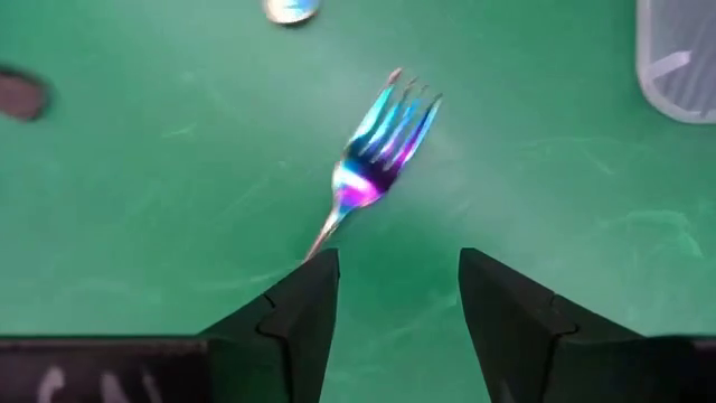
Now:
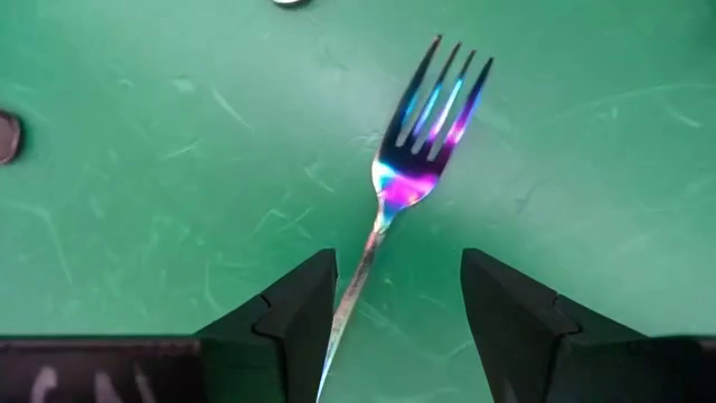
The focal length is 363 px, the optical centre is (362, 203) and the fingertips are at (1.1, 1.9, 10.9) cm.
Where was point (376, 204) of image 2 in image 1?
[332, 201]
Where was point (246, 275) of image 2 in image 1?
[211, 251]
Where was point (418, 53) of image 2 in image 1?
[383, 81]
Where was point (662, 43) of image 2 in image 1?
[586, 103]
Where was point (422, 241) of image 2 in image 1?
[370, 239]
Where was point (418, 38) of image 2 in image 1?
[384, 69]
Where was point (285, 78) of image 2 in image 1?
[273, 87]
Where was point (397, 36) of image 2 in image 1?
[367, 65]
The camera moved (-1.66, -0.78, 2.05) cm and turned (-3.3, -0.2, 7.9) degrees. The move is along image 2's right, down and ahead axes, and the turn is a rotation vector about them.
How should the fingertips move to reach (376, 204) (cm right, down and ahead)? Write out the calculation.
Match in image 1: (332, 201)
Lens distortion: small
Corrected for the turn = (332, 201) rotated by (3.3, 0.2, -7.9) degrees = (332, 184)
Shift in x = 332 − 376 = -44 px
Pixels from centre = 332 − 362 = -30 px
Depth = (focal length × move right − pixels from centre × move ahead) / shift = (363 × (-1.66) − (-30) × 2.05) / (-44) = (-602.58 − (-61.5)) / (-44) = -541.08 / (-44) = 12.3 cm
Right of the camera = (x − centre x) × depth / focal length = (376 − 362) × 12.3 / 363 = 0.5 cm
Down from the camera = (y − centre y) × depth / focal length = (204 − 203) × 12.3 / 363 = 0.0 cm
From the fingertips = (right, down, depth) − fingertips = (0.5, 0.0, 12.3) − (1.1, 1.9, 10.9) = (-0.6, -1.9, 1.4) cm
Between the fingers? no
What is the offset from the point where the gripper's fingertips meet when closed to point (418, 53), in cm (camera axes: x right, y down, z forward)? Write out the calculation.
Match in image 1: (383, 81)
Lens distortion: small
Corrected for the turn = (383, 81) rotated by (3.3, 0.2, -7.9) degrees = (366, 55)
Shift in x = 366 − 418 = -52 px
Pixels from centre = 366 − 362 = 4 px
Depth = (focal length × move right − pixels from centre × move ahead) / shift = (363 × (-1.66) − 4 × 2.05) / (-52) = (-602.58 − 8.2) / (-52) = -610.78 / (-52) = 11.7 cm
Right of the camera = (x − centre x) × depth / focal length = (418 − 362) × 11.7 / 363 = 1.8 cm
Down from the camera = (y − centre y) × depth / focal length = (53 − 203) × 11.7 / 363 = -4.8 cm
From the fingertips = (right, down, depth) − fingertips = (1.8, -4.8, 11.7) − (1.1, 1.9, 10.9) = (0.7, -6.7, 0.8) cm
Between the fingers? no
